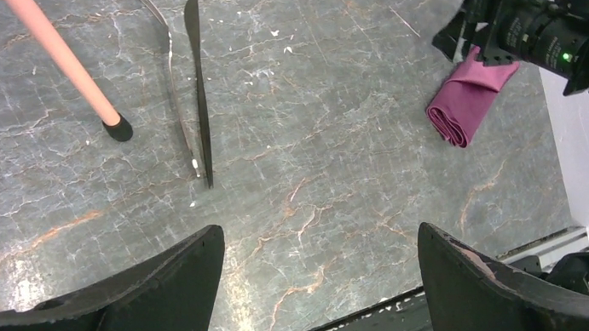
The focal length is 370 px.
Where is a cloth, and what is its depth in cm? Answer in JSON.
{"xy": [457, 110], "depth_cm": 55.2}
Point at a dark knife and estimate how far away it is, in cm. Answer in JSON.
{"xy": [191, 6], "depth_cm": 39.2}
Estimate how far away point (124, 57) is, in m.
0.352
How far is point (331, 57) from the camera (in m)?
0.480
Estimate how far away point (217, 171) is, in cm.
38.4
